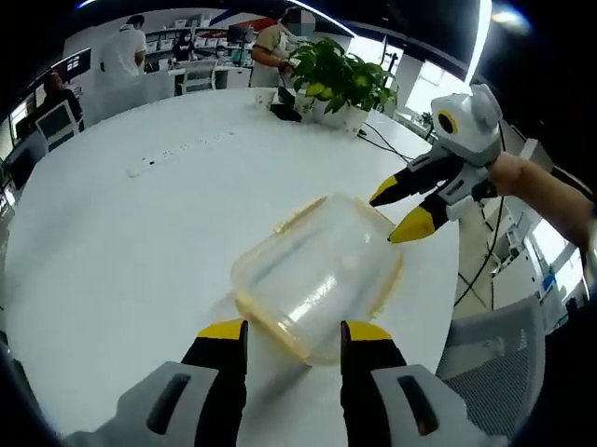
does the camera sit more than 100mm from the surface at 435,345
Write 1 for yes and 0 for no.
1
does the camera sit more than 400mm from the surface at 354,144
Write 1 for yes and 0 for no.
1
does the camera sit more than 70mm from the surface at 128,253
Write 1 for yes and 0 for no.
1
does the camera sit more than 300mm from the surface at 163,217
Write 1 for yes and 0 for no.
0
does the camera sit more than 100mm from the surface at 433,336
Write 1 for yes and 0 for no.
1
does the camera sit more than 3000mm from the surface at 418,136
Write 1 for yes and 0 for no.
0
